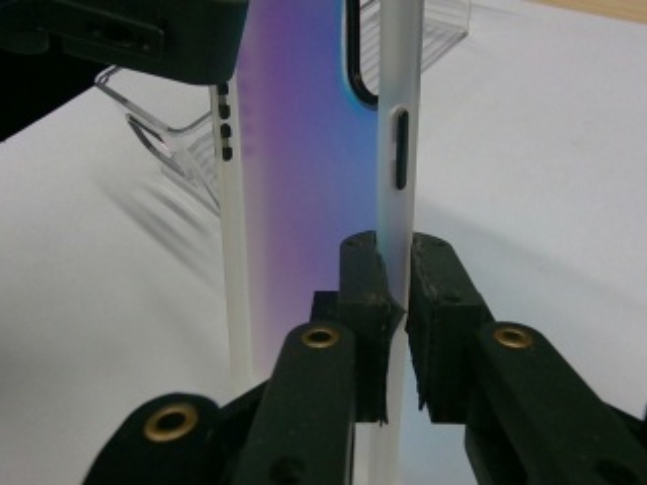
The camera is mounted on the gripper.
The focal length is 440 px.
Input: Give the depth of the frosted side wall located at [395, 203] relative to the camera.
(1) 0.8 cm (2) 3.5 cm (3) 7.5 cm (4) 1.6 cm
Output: 3
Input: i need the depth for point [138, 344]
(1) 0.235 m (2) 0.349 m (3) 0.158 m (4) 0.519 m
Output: 1
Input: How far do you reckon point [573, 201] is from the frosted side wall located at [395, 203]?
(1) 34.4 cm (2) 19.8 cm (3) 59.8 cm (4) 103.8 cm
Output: 2
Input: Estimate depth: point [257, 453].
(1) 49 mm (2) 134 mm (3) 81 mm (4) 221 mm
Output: 1
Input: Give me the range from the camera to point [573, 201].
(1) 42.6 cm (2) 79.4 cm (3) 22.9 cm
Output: 3
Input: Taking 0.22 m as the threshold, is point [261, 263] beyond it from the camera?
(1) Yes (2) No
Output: 2
